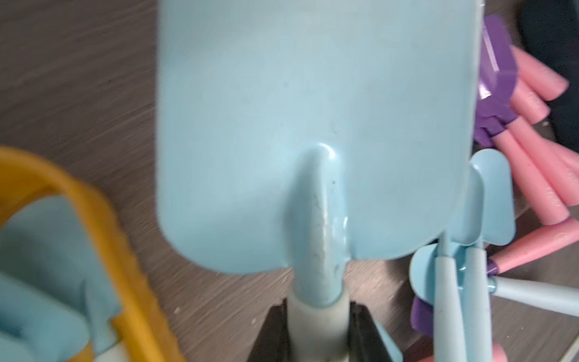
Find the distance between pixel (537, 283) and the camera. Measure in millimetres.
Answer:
251
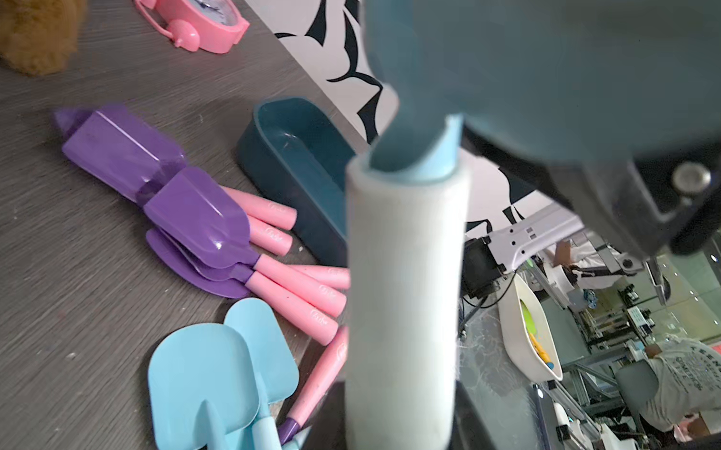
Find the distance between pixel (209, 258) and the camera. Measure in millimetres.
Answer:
301
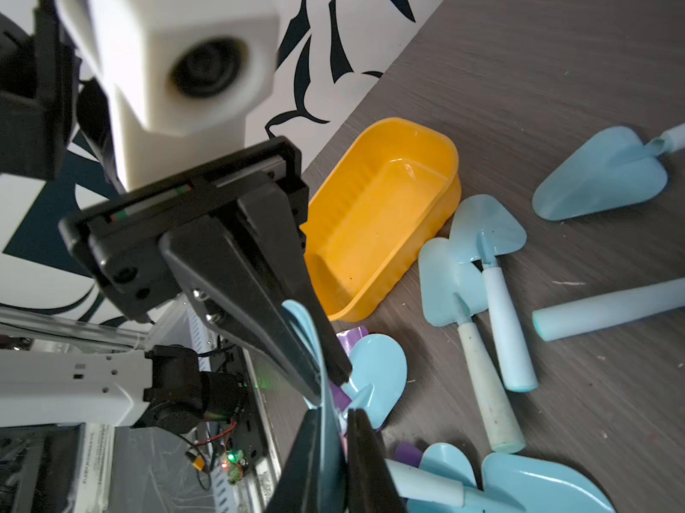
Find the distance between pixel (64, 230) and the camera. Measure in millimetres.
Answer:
108
